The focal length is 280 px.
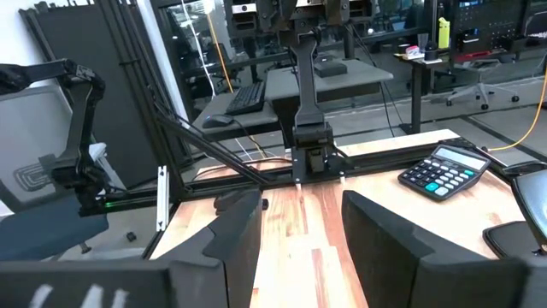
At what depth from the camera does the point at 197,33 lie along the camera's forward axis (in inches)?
136.71

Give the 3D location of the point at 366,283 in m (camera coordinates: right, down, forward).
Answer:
(0.027, 0.040, 0.084)

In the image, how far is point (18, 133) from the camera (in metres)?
1.453

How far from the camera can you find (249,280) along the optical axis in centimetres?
8.3

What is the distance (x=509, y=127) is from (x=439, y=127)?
0.572 m

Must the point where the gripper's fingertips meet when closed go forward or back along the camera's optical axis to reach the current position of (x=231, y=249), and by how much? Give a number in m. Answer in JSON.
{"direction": "back", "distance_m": 0.047}

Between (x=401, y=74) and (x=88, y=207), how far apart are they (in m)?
3.541

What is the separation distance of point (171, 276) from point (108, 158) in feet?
10.020

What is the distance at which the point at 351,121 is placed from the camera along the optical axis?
340.6cm

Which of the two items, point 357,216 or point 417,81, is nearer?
point 357,216

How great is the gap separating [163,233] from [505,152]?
260.1cm

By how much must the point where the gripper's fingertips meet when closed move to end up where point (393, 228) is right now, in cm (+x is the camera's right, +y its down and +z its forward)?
(2.0, 0.1, -3.6)

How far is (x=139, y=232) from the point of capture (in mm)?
2063

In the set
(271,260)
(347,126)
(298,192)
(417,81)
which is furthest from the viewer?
(347,126)

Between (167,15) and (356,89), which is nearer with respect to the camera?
(356,89)

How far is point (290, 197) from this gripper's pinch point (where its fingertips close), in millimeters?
548

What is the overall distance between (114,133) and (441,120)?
336.6 centimetres

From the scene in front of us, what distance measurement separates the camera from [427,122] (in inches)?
117.69

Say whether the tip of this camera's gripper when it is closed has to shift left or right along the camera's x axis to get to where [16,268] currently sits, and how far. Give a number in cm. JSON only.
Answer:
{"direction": "left", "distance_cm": 4.3}

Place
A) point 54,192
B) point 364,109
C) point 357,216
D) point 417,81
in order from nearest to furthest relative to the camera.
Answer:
1. point 357,216
2. point 54,192
3. point 417,81
4. point 364,109

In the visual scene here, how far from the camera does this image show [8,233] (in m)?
1.331

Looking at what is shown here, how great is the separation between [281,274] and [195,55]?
11.796ft

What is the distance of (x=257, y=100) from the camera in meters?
1.156

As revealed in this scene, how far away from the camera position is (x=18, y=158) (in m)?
1.473

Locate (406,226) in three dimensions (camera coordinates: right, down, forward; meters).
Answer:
(0.034, 0.019, 0.074)

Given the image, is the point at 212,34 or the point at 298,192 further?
the point at 212,34

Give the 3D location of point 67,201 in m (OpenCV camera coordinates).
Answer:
(-1.194, 0.268, 1.549)
